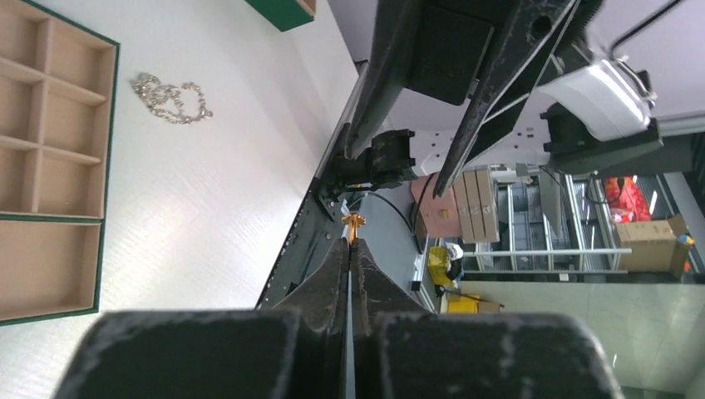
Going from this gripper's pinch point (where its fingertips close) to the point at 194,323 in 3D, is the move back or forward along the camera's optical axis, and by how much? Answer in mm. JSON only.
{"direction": "back", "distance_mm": 117}

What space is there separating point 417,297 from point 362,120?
0.895 meters

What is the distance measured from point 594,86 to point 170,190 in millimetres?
414

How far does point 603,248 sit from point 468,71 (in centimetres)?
431.7

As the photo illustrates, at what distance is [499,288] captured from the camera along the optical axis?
13.142 feet

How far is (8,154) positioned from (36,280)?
8.7cm

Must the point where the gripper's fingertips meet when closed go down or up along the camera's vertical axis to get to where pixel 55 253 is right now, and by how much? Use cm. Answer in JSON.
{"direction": "down", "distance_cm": 2.1}

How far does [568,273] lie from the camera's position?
12.290ft

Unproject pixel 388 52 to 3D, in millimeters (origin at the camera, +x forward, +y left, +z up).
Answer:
(162, -16, 67)

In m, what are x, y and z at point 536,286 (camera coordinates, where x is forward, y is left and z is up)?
(3.860, -1.980, -0.929)

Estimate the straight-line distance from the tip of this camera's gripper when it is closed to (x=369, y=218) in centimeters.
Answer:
60.8

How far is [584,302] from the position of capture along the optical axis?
12.091 feet

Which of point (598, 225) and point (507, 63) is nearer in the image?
point (507, 63)

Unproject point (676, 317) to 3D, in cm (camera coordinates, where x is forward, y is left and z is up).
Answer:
(338.8, -307.8, -112.0)

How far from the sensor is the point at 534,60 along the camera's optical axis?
173mm

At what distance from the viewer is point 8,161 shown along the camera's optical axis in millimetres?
236

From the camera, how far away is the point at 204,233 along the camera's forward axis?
38.0 centimetres

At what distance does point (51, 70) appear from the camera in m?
0.261

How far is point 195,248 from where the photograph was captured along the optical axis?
1.210 ft

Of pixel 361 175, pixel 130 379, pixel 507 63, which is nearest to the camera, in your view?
pixel 130 379

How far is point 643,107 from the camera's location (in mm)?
375

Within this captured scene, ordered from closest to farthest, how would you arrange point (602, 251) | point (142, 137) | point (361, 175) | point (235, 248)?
point (142, 137) < point (235, 248) < point (361, 175) < point (602, 251)

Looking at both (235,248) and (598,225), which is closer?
(235,248)

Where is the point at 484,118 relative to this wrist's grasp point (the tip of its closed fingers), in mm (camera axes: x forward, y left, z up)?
(6, -58, 54)

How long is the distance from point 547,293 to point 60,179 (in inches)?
171.31

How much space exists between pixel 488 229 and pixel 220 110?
87.0 centimetres
